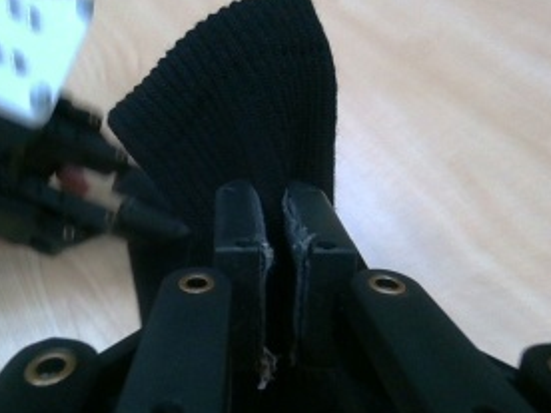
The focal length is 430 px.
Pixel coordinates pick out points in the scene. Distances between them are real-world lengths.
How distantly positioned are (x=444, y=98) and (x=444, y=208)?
79 mm

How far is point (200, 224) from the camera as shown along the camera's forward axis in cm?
11.6

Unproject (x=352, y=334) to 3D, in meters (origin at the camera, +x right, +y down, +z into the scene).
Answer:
(0.012, 0.021, 0.072)

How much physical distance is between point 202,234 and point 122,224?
91mm

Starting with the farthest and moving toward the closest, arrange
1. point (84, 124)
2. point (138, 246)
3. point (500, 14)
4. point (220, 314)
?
point (500, 14) → point (138, 246) → point (84, 124) → point (220, 314)

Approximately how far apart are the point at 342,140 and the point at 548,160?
116 mm

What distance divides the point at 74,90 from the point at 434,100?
24.1 cm

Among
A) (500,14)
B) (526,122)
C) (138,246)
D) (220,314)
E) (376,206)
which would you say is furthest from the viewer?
(500,14)

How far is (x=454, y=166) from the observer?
266mm

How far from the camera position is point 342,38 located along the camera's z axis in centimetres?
31.1

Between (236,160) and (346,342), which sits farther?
(236,160)

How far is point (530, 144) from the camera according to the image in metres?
0.273

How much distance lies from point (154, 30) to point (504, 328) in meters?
0.291

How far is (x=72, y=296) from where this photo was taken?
0.224m

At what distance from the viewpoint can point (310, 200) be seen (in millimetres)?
95

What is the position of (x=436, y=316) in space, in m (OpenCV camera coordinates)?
(0.023, 0.016, 0.067)

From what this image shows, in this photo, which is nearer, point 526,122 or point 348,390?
point 348,390

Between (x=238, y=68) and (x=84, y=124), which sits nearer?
(x=238, y=68)

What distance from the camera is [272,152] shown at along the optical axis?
109 mm

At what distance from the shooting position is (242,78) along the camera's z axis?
0.104 meters

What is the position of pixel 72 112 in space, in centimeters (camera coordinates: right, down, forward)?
(-9.7, -4.5, 19.7)

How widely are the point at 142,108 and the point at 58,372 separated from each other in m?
0.068

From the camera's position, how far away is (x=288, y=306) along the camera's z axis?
0.289 feet
